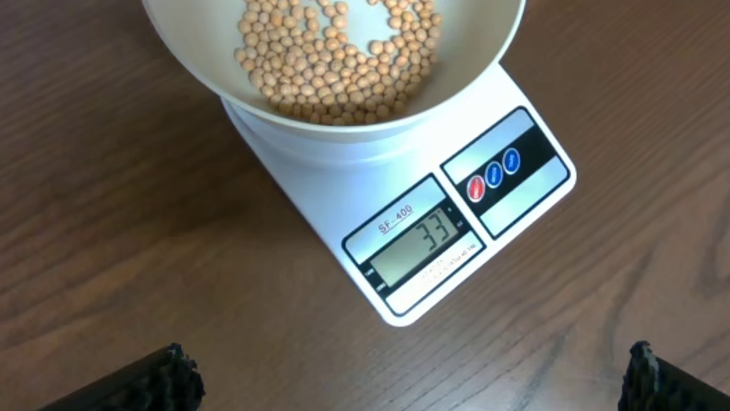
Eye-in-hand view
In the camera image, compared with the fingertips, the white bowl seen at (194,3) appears higher.
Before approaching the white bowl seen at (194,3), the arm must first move 10.2 centimeters left and 7.2 centimeters up.
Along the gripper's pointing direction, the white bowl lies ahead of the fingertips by 16.0 centimeters.
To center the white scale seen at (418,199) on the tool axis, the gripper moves 0.3 centimeters right and 3.2 centimeters down.
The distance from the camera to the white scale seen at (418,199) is 26.2 centimeters.
